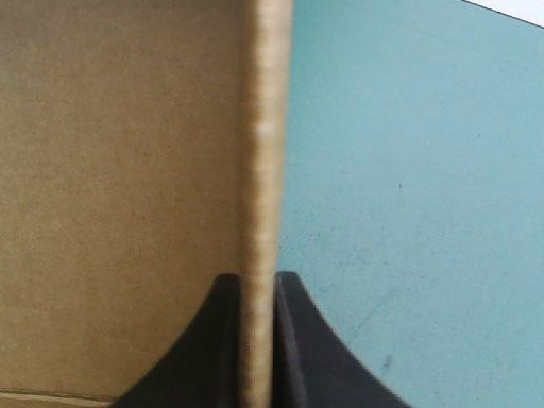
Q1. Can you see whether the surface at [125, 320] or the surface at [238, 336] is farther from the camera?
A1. the surface at [125, 320]

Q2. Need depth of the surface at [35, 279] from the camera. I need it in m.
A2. 0.173m

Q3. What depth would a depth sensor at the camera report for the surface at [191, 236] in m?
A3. 0.163m

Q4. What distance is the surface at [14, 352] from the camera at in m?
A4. 0.181m

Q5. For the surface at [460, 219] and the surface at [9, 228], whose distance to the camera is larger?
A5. the surface at [460, 219]

